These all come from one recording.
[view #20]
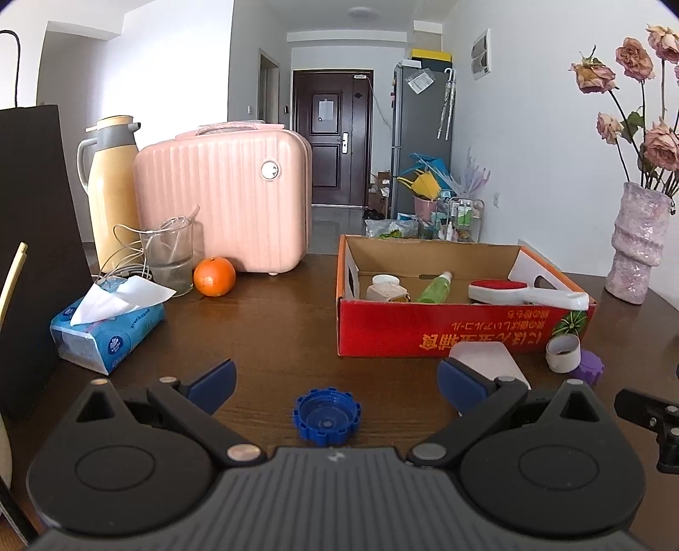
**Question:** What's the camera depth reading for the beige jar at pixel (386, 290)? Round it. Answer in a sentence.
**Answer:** In camera coordinates, the beige jar at pixel (386, 290) has a depth of 0.41 m.

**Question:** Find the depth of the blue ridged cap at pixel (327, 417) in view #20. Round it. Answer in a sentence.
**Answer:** The blue ridged cap at pixel (327, 417) in view #20 is at a depth of 0.25 m.

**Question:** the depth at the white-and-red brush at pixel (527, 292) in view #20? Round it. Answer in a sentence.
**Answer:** From where the picture was taken, the white-and-red brush at pixel (527, 292) in view #20 is about 0.33 m away.

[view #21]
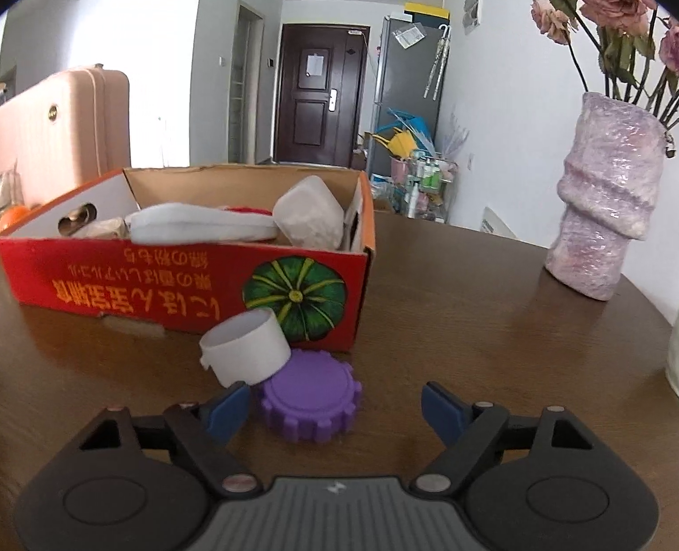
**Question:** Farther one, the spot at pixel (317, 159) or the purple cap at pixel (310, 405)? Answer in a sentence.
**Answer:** Of the spot at pixel (317, 159) and the purple cap at pixel (310, 405), the one farther from the camera is the spot at pixel (317, 159).

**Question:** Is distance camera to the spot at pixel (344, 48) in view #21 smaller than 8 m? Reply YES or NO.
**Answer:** YES

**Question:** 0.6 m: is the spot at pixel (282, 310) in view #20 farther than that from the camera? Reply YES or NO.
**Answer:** NO

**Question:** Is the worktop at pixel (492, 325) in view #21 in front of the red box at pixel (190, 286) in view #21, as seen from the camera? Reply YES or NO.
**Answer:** NO

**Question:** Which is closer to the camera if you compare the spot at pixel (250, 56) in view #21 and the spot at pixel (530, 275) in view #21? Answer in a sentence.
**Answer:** Between the spot at pixel (530, 275) in view #21 and the spot at pixel (250, 56) in view #21, the nearer to the camera turns out to be the spot at pixel (530, 275) in view #21.

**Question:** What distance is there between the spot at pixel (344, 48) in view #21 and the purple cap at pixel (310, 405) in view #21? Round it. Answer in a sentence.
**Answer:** The straight-line distance between the spot at pixel (344, 48) in view #21 and the purple cap at pixel (310, 405) in view #21 is 4.74 m.

